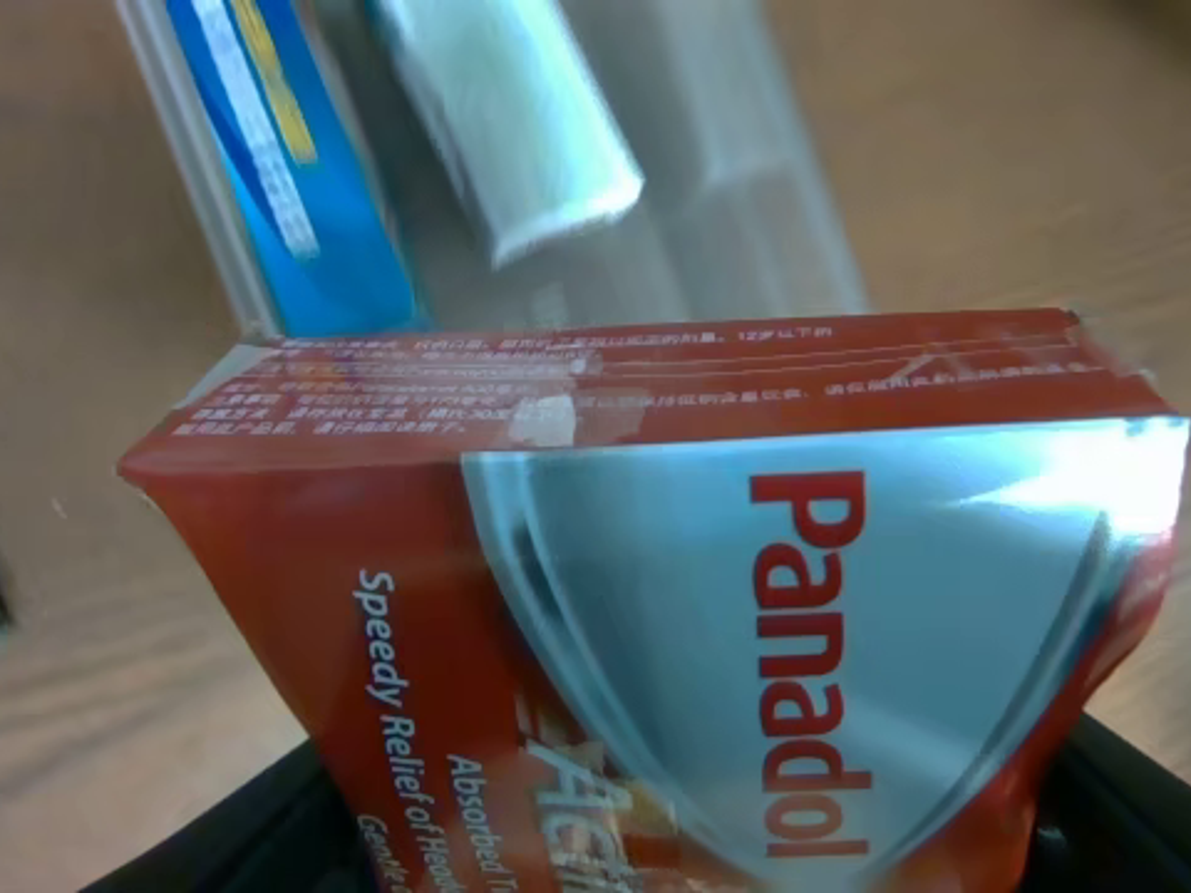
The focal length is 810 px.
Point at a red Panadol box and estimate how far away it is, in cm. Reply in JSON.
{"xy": [691, 591], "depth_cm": 5.9}
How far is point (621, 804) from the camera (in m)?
0.068
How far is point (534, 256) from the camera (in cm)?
27.5
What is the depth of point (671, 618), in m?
0.060
